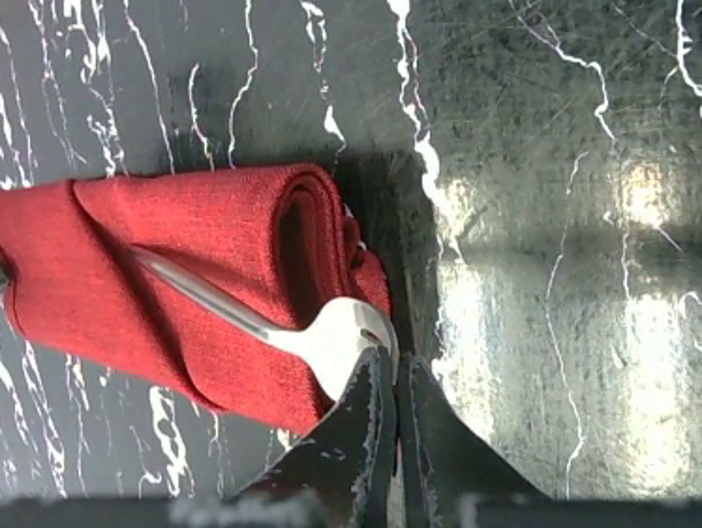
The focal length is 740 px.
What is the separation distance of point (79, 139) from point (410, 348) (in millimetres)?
217

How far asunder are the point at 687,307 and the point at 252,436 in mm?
198

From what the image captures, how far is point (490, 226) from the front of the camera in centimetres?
19.9

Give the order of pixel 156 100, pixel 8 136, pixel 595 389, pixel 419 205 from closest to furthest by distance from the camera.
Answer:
pixel 595 389 < pixel 419 205 < pixel 156 100 < pixel 8 136

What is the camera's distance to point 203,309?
26.9 centimetres

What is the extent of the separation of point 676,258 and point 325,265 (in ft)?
0.341

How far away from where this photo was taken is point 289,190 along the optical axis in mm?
222

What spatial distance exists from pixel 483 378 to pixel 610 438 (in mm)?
41

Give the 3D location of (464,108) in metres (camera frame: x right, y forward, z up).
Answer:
(0.031, 0.198, 0.042)

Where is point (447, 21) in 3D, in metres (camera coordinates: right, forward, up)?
(0.026, 0.196, 0.065)

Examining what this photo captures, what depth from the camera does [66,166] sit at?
0.380m

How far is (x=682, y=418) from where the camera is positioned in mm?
171

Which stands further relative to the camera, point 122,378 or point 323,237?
point 122,378

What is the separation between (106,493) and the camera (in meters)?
0.441

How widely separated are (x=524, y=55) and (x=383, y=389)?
4.04 inches

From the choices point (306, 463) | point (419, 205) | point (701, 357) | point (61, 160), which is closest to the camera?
point (306, 463)

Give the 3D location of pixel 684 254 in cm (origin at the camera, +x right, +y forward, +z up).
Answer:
(7.6, 16.2, 0.2)

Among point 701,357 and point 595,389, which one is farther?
point 595,389

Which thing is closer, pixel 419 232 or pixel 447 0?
pixel 447 0

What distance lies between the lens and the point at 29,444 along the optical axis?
519 millimetres

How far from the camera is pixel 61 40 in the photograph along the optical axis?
0.355 metres

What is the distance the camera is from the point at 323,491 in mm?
80
